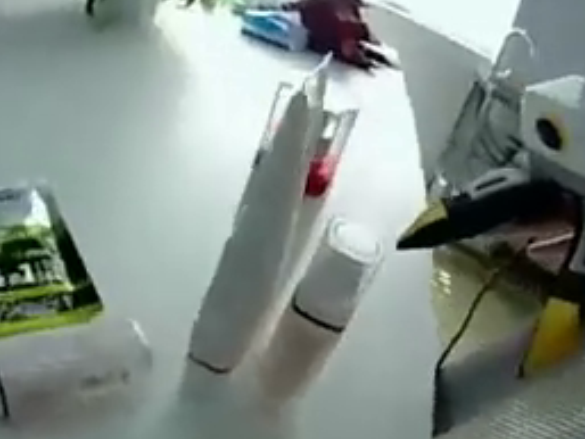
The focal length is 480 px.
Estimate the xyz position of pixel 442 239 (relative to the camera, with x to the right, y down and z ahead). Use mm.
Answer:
(114, 11, 351)

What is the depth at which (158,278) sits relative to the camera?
321 millimetres

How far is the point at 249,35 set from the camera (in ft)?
3.601

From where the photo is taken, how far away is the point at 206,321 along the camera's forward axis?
22.2 cm

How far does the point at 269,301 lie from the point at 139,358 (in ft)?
0.257

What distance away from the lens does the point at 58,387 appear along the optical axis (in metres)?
0.206

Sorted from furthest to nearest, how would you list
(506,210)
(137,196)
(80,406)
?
1. (137,196)
2. (506,210)
3. (80,406)

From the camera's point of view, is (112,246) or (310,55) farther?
(310,55)

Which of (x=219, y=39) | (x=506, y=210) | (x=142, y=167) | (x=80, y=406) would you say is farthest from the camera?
(x=219, y=39)

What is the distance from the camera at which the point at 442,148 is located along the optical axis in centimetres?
237.5

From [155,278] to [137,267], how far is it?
0.016m

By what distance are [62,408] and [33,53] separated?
61.4 cm

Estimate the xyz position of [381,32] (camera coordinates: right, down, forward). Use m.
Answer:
(0.474, -0.886, 2.175)

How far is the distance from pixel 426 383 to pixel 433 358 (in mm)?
31

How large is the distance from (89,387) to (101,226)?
0.520 feet

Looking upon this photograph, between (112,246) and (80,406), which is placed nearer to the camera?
(80,406)

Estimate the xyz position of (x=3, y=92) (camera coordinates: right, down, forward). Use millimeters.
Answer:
(-331, -170, 493)

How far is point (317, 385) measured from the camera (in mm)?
296

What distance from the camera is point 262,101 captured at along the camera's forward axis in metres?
0.704

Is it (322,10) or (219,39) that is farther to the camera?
(322,10)

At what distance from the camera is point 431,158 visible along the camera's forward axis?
7.895 feet

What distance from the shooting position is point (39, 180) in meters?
0.368
